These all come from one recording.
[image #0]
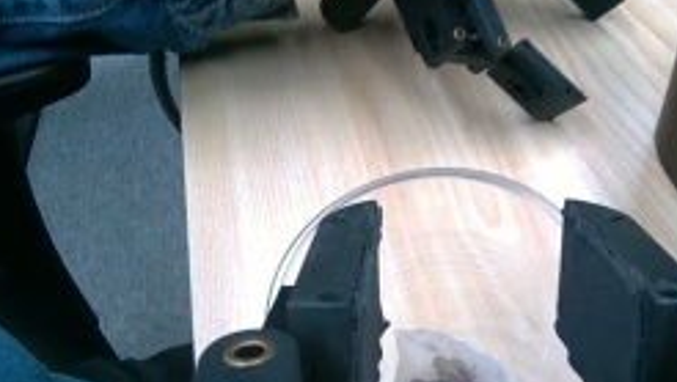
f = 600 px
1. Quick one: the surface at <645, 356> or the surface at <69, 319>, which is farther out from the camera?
Farther: the surface at <69, 319>
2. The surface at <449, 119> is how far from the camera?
Looks like 281 millimetres.
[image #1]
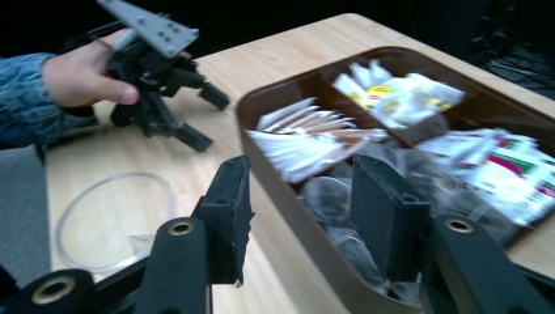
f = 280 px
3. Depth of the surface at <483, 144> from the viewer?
It's 263 millimetres away.
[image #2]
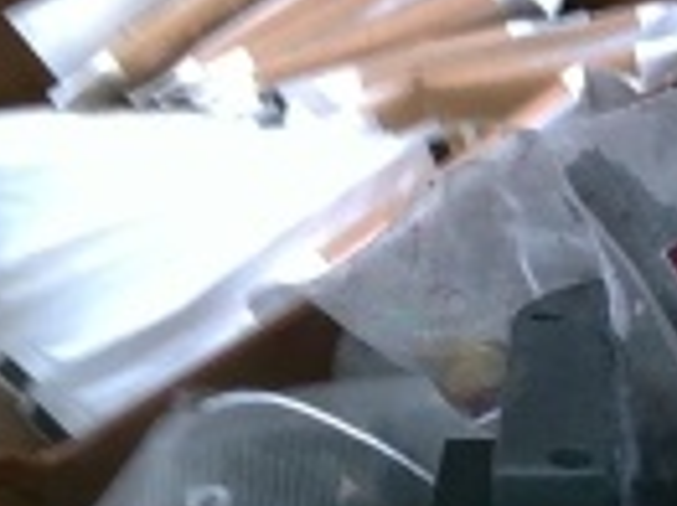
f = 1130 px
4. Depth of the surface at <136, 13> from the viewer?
That's 228 millimetres.
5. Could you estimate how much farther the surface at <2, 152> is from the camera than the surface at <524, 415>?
111 millimetres behind.
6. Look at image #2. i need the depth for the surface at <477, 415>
125 millimetres, roughly.
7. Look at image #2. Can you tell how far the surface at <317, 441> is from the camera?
It's about 139 millimetres away.
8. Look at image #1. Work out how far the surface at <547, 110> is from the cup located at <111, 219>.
Just about 539 millimetres.
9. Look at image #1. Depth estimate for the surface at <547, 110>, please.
368 millimetres, roughly.
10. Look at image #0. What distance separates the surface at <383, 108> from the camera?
I'd say 294 millimetres.
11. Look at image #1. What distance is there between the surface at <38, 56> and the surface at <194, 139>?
The distance is about 167 millimetres.
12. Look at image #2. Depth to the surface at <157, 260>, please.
I'd estimate 166 millimetres.
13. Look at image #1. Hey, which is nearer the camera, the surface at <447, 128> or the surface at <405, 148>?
Pretty sure it's the surface at <405, 148>.
